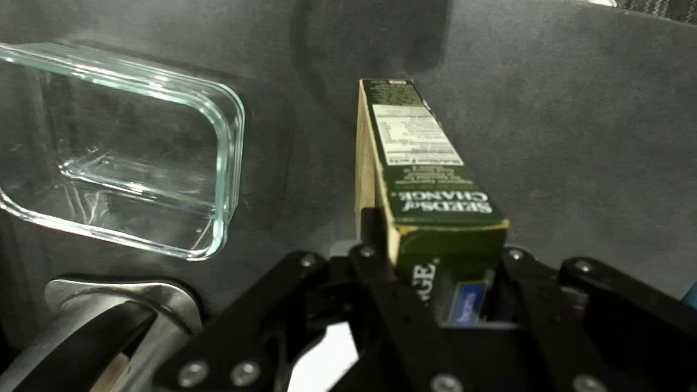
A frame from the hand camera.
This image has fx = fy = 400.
Distance from the spot at pixel 89,23 to the spot at pixel 102,207 (mm)? Reply in plain English. -> Around 135 millimeters.
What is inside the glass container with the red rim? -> The container's rim is clear glass, not red, and it looks empty.
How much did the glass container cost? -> I can't tell its price from the photo.
Does the point @ 424,174 appear closer to the camera than the spot at pixel 273,228 in this picture? -> yes
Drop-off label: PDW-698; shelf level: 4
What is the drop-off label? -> The drop-off label is PDW-698.
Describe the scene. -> A black gripper is at a green box with white lettering above a dark grey surface. A clear glass container sits to the left. Below it is a shiny metal object with a black part.
